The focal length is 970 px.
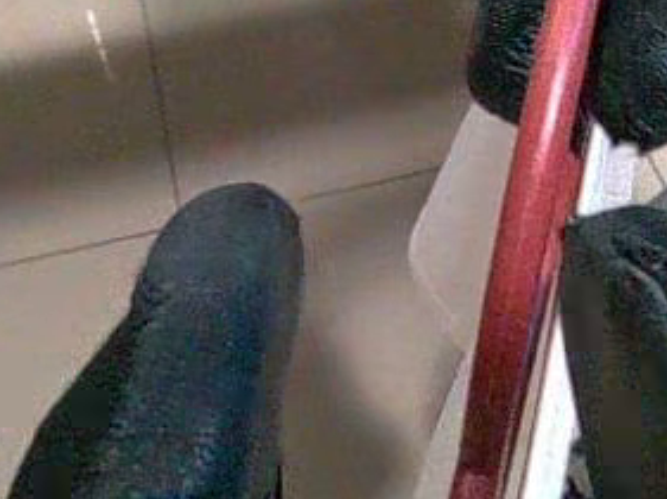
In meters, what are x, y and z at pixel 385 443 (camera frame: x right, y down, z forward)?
(0.048, 0.180, 0.925)

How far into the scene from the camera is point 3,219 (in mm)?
1041

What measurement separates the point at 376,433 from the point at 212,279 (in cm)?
87.0

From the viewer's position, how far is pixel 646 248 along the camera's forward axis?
8.1 cm

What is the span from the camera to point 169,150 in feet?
3.547

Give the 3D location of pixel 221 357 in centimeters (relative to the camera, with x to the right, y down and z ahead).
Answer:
(-0.8, 0.8, 7.1)

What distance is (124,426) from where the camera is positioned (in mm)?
65

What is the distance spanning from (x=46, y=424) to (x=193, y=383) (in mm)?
12

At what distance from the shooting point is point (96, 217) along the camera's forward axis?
104.6 centimetres

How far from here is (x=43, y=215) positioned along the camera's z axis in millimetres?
1043

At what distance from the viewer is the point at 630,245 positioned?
0.083 metres

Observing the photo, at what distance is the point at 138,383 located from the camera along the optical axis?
0.223 ft

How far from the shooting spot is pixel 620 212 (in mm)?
92

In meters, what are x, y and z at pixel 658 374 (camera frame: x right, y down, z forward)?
(0.024, 0.009, 0.072)

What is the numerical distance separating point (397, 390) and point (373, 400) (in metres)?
0.025
